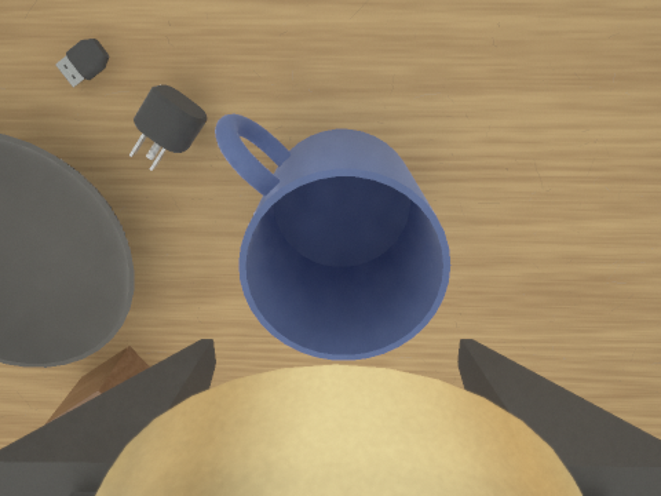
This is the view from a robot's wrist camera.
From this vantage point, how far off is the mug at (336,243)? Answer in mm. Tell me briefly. Relative to the camera, the mug at (336,243) sits at a depth of 299 mm.
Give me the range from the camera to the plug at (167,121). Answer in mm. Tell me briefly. From the viewpoint of this photo, the plug at (167,121) is 244 mm away.
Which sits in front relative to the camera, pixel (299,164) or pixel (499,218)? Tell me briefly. Looking at pixel (299,164) and pixel (499,218), what sits nearer the lens is pixel (299,164).
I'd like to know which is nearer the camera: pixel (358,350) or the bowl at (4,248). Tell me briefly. Of pixel (358,350) and the bowl at (4,248), the lower depth value goes to pixel (358,350).
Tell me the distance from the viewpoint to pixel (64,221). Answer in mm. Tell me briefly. Pixel (64,221) lies at roughly 295 mm from the camera.
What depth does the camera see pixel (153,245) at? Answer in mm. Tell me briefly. The camera is separated from pixel (153,245) by 305 mm.
